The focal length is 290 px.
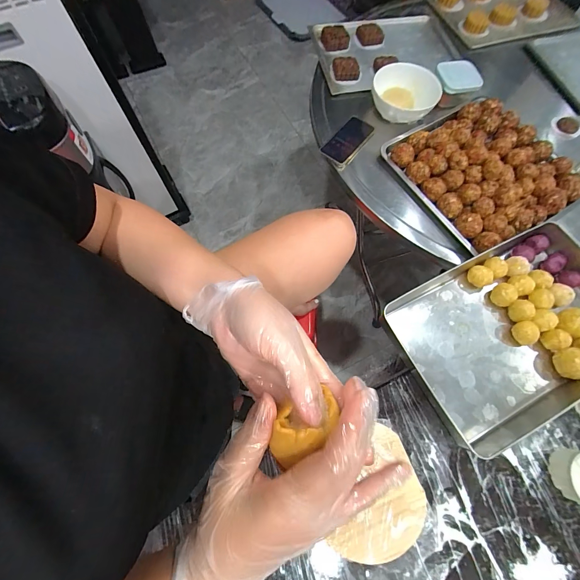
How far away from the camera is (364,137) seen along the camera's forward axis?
78.3cm

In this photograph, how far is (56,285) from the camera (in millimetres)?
189

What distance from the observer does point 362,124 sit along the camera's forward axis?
79.8 cm

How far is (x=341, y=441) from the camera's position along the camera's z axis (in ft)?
0.55

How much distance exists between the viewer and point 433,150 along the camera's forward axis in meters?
0.71

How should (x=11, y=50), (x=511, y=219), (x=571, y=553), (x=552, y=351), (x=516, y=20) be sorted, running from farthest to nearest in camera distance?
(x=516, y=20)
(x=11, y=50)
(x=511, y=219)
(x=552, y=351)
(x=571, y=553)

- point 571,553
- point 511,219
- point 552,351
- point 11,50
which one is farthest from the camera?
point 11,50

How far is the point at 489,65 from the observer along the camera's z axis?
1010 mm

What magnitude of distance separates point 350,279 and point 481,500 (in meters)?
1.06

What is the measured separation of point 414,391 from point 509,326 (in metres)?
0.25

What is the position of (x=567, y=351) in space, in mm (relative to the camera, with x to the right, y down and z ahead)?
(518, 114, 546)

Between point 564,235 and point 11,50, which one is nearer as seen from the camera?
point 564,235

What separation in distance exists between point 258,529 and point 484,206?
2.436 feet

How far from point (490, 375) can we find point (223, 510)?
0.57 metres

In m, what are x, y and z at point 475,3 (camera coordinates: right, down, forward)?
(0.643, -0.989, 1.011)

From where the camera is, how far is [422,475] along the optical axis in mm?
500

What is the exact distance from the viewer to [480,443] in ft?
1.64

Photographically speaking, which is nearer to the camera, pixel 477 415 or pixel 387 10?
pixel 477 415

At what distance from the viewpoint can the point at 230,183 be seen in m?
1.71

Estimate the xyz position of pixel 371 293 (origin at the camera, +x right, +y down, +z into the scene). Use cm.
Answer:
(38.3, 1.5, 137.8)

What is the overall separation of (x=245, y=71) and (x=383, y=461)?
8.297ft

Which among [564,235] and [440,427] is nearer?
[440,427]

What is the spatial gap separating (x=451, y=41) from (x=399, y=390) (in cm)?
108.8
